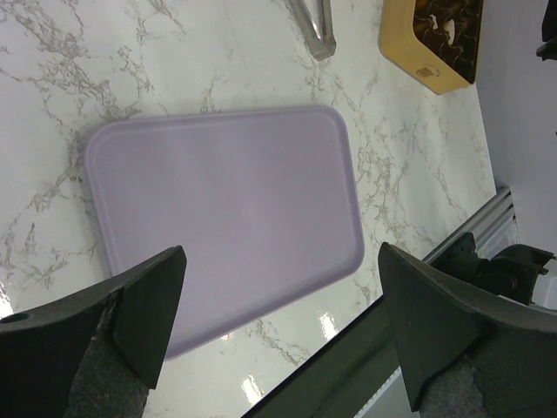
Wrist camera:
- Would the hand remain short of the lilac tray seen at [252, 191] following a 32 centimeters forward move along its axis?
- No
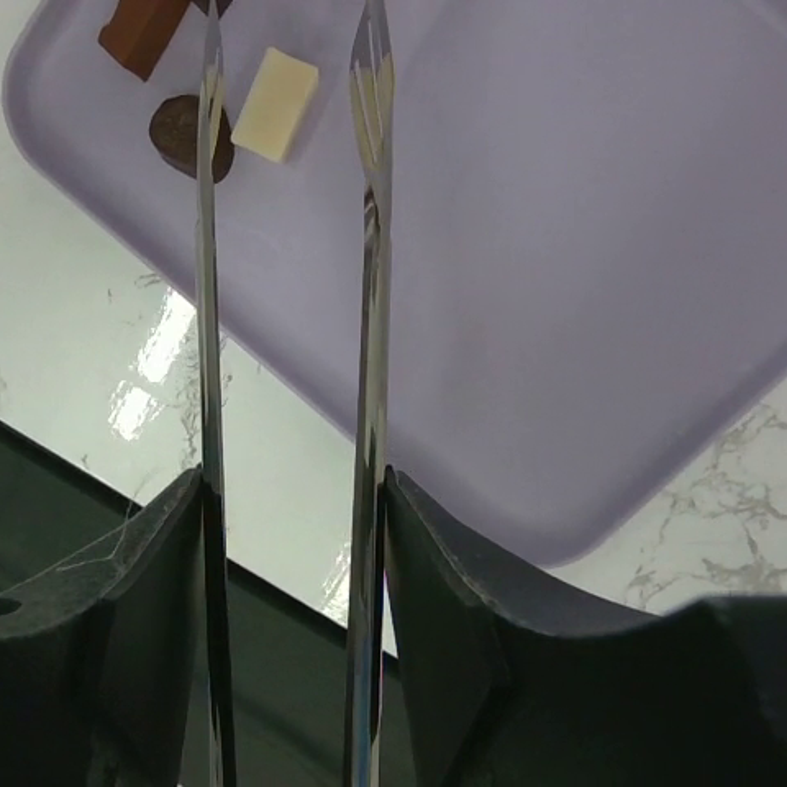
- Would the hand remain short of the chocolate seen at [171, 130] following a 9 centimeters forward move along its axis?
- Yes
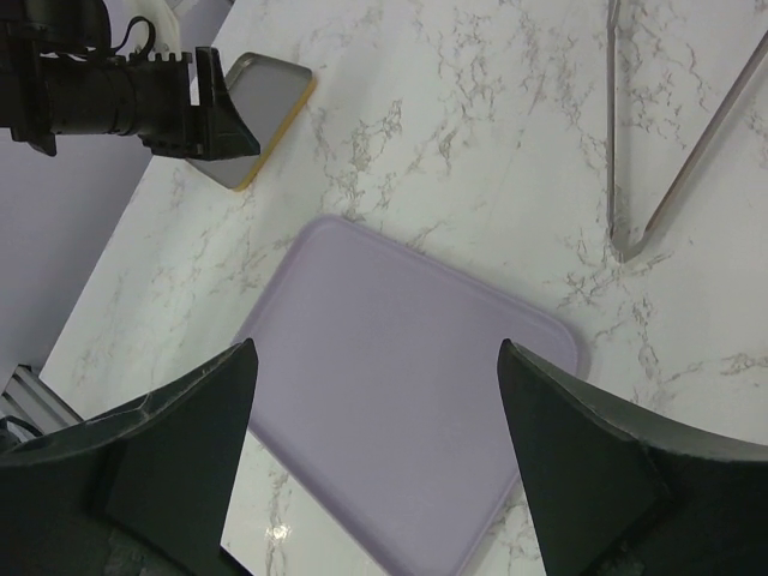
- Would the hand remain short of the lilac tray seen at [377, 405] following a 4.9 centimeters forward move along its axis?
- Yes
